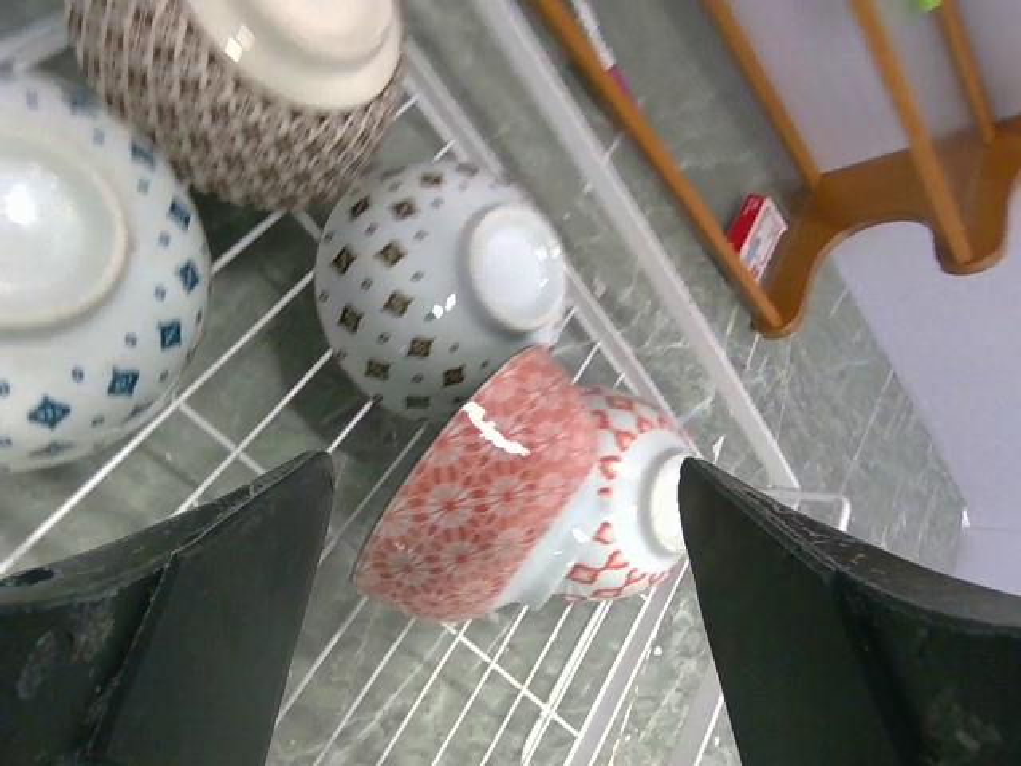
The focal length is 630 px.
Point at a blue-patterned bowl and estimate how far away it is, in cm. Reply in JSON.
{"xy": [104, 254], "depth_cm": 15.6}
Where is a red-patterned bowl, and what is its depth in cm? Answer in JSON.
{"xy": [495, 482], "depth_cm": 19.2}
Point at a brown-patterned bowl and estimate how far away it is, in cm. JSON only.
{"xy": [260, 142], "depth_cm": 20.4}
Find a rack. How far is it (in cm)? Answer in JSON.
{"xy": [434, 653], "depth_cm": 32.6}
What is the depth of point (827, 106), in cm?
53.7
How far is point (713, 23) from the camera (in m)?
0.521
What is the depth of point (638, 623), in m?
0.430
